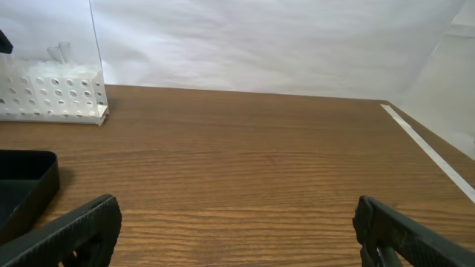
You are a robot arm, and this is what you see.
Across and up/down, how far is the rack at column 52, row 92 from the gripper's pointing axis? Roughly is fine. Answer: left by 30 cm, down by 5 cm
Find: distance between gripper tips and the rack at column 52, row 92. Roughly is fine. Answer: 43 cm
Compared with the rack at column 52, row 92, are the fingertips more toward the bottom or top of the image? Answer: bottom
